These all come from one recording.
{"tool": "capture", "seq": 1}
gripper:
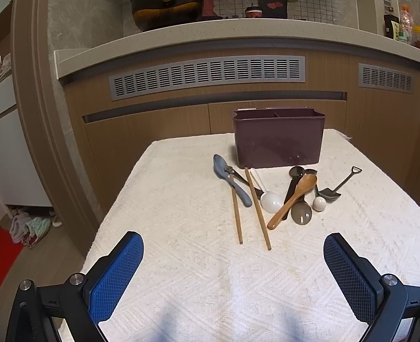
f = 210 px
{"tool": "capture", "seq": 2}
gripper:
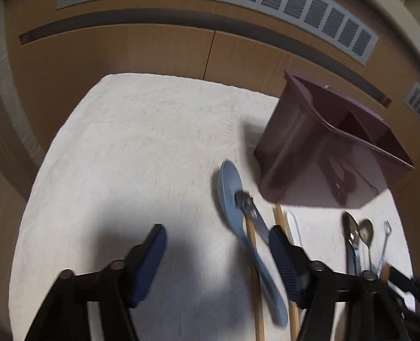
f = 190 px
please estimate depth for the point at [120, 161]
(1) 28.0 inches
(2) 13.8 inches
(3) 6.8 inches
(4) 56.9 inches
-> 3
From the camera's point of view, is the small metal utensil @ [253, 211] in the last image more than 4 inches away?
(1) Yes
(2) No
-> 1
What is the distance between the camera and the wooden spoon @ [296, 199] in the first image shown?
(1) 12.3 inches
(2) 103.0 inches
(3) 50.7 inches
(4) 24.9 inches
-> 1
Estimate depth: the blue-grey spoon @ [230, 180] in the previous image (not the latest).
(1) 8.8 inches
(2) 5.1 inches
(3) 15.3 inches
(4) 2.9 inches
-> 3
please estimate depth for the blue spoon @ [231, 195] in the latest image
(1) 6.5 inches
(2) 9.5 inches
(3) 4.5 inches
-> 1
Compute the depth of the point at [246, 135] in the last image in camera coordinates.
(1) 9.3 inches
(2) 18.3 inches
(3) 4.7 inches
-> 1
